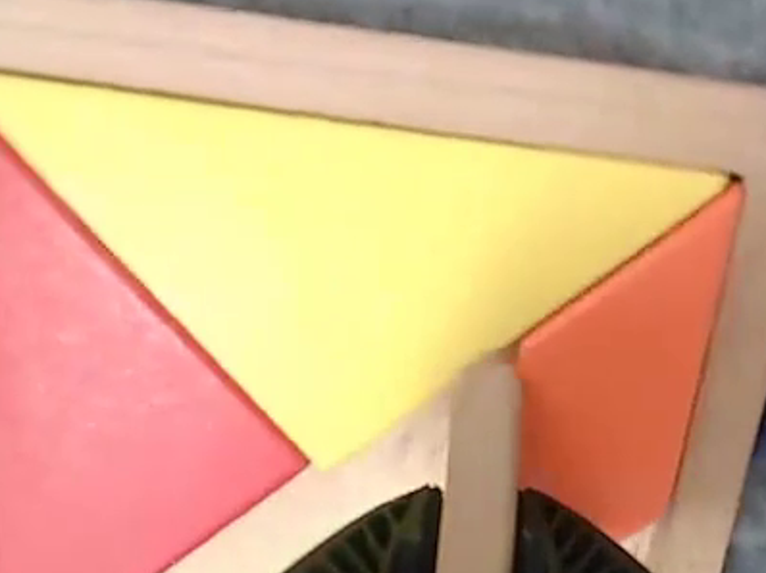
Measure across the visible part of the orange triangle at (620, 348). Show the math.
Real span ≈ 2.4 cm
Edges: (538, 328), (703, 368)
Apparent span = √((703 - 538)² + (368 - 328)²) = 170 px
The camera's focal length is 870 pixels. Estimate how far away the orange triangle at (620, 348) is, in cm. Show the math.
Depth = focal length · real span / apparent span = 870 · 2.4 / 170 = 12.3 cm
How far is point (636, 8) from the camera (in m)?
0.114
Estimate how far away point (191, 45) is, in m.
0.108
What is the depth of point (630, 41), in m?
0.116
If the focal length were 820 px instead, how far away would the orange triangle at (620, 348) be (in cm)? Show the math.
Depth = focal length · real span / apparent span = 820 · 2.4 / 170 = 11.6 cm
